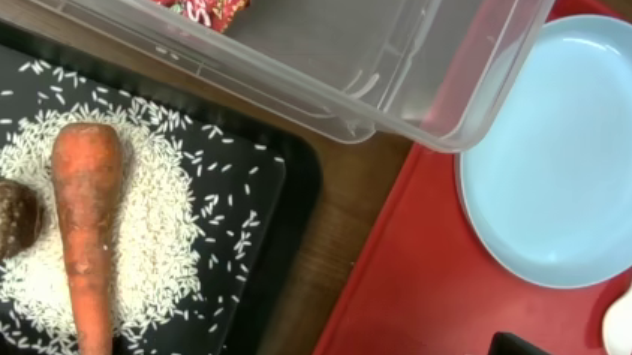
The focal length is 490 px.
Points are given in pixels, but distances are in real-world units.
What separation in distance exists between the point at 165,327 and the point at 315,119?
161 millimetres

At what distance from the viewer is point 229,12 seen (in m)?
0.264

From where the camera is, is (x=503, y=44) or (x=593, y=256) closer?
(x=503, y=44)

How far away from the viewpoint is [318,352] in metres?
0.326

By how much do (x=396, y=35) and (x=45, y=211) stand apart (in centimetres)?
24.0

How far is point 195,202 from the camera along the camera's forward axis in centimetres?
29.1

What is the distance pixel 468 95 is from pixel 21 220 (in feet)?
0.759

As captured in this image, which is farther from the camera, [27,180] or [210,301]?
[210,301]

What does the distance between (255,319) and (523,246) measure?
199mm

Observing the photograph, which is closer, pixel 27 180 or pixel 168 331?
pixel 27 180

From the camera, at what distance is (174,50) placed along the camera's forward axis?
0.275 m

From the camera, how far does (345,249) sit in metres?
0.329

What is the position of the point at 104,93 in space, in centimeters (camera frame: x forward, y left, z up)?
(26.8, 12.2, 4.9)

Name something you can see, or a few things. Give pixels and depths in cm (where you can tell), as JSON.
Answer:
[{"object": "orange carrot", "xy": [84, 235], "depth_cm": 24.4}, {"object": "clear tub", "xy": [417, 57]}]

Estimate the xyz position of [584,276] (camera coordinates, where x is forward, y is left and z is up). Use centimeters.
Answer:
(37.0, -19.0, -7.1)

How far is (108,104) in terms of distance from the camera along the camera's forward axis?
0.269 metres

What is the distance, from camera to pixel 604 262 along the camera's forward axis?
37.5cm

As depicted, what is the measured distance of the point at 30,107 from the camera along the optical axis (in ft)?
0.838
